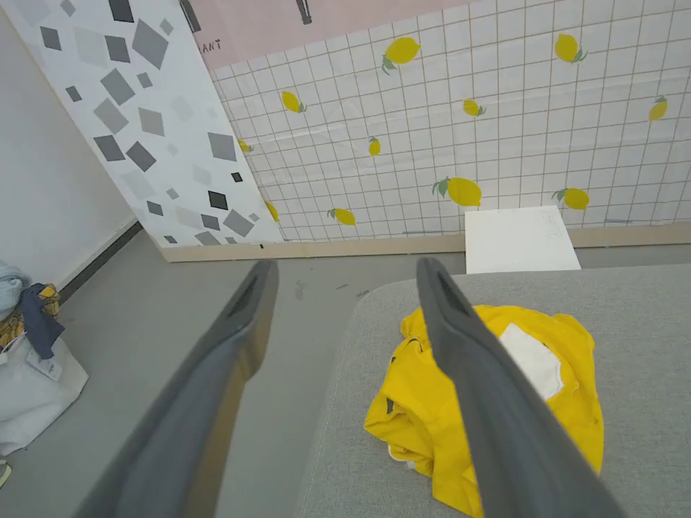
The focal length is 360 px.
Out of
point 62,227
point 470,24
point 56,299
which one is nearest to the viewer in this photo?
point 470,24

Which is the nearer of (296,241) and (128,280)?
(296,241)

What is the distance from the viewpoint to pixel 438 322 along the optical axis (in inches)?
3.58

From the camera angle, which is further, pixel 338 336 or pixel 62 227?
pixel 62 227

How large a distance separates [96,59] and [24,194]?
68.7 centimetres

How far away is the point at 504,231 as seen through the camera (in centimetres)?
86.2

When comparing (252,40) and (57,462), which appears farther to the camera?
(57,462)

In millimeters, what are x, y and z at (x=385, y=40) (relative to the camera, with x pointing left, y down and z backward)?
(-82, -458, -720)

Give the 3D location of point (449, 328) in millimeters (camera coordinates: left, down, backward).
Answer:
(-25, 16, -86)

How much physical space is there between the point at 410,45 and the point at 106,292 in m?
1.38

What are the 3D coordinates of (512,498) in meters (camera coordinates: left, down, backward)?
(-0.026, 0.038, -0.057)

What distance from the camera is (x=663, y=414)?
29.2cm

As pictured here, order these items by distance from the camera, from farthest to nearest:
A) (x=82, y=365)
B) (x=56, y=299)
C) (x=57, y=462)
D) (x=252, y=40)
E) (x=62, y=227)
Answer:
(x=62, y=227), (x=82, y=365), (x=56, y=299), (x=57, y=462), (x=252, y=40)

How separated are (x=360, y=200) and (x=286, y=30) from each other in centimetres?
45.2

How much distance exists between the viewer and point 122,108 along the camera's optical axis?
3.128 ft

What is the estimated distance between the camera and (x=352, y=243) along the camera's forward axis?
1.11 m

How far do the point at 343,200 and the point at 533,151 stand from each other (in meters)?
0.49

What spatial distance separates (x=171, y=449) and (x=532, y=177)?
953 millimetres

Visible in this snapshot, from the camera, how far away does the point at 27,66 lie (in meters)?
1.17

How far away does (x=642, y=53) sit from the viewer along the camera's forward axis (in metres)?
0.65

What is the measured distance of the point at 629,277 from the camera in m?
0.42

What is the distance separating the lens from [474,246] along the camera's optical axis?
84.8 centimetres

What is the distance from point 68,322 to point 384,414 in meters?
1.44
